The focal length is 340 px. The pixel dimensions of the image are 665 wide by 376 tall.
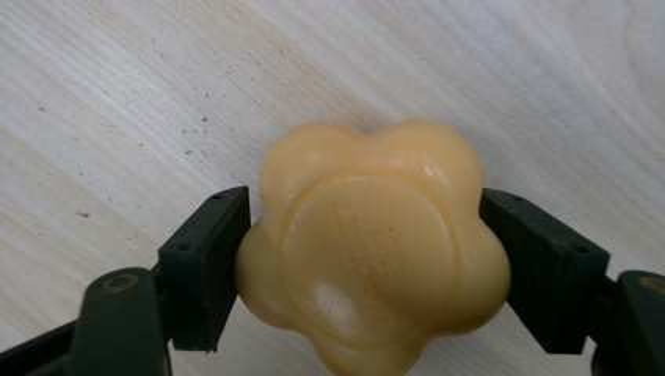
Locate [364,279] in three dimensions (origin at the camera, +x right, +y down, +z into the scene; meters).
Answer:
(0.007, 0.018, 0.068)

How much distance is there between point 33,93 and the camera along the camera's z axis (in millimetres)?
110

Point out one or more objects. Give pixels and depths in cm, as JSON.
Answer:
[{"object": "yellow flower-shaped soap bar", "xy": [374, 251], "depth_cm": 6.7}]

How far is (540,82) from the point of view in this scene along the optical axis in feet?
0.316

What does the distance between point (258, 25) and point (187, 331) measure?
0.274 ft

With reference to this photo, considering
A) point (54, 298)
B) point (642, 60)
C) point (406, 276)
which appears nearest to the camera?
point (406, 276)

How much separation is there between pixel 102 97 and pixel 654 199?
0.563ft

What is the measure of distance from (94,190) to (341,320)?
9.7cm

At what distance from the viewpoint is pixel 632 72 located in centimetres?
9.4

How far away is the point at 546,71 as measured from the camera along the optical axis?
96 millimetres

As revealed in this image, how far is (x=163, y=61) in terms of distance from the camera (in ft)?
0.342

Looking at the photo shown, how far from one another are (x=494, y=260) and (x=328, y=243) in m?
0.034

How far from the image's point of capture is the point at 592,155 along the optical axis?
0.099m

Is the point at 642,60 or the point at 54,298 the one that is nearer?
the point at 642,60

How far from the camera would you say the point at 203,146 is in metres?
0.108

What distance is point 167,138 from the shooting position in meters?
0.109

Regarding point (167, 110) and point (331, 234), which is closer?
point (331, 234)

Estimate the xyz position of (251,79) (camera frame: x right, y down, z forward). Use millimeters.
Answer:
(-24, -33, 103)
